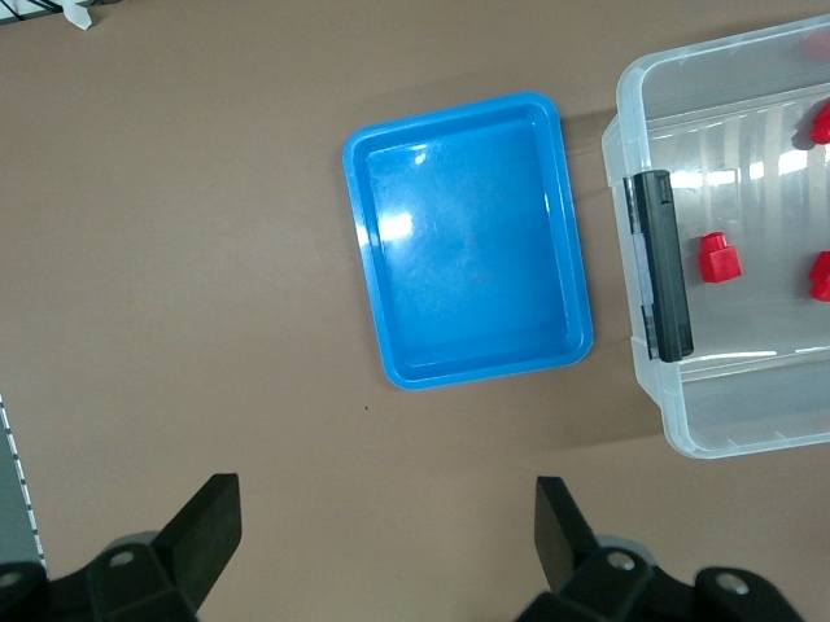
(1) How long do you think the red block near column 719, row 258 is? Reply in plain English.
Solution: The longest measurement of the red block near column 719, row 258 is around 5.8 centimetres.
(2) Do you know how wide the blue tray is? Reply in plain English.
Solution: Measured across, the blue tray comes to 26.4 centimetres.
